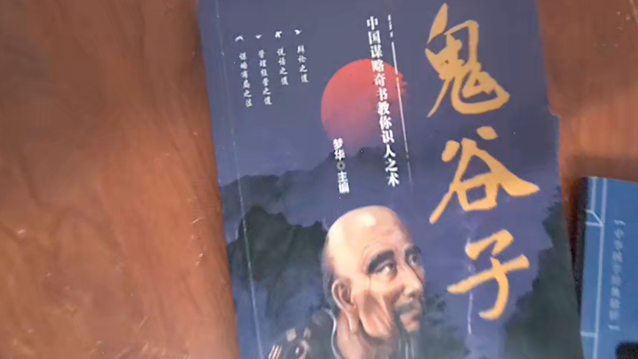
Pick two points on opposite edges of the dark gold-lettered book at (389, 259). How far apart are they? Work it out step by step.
Actual size: about 15.2 cm
Edges: (231, 278), (567, 238)
Size in the image = sqrt((567 - 231)^2 + (278 - 238)^2) = 338 px
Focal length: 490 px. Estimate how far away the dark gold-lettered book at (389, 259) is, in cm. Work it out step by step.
Distance = focal length * actual size / size in the image = 490 * 15.2 / 338 = 22.0 cm
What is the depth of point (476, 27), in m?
0.219
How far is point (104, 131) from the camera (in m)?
0.212
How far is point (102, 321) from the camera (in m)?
0.209
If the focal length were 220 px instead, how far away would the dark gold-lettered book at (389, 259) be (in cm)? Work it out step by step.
Distance = focal length * actual size / size in the image = 220 * 15.2 / 338 = 9.9 cm
